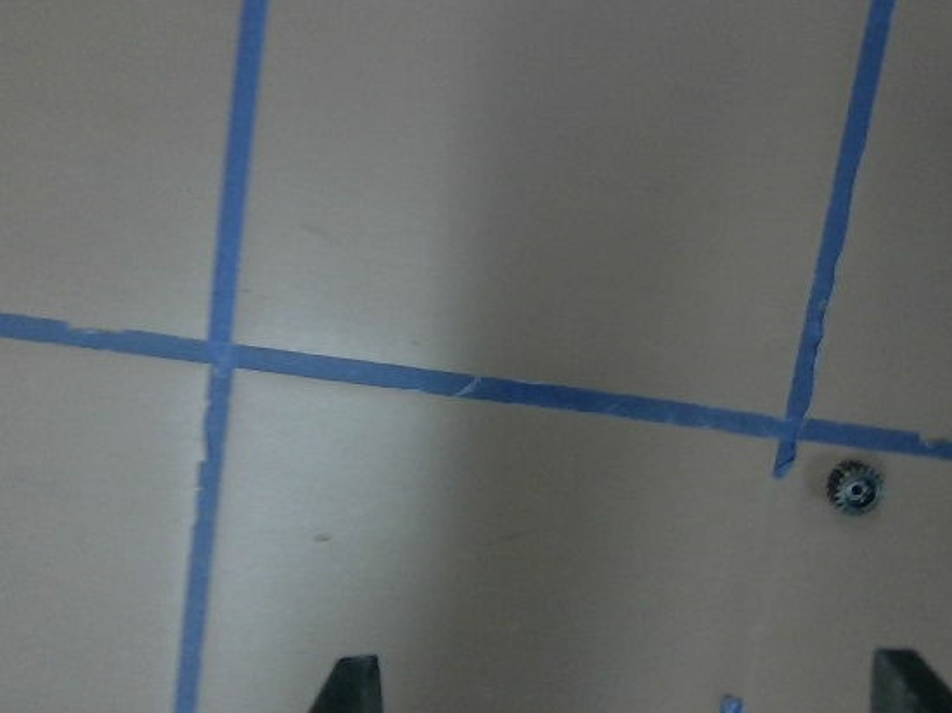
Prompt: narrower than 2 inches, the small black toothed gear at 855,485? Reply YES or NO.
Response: YES

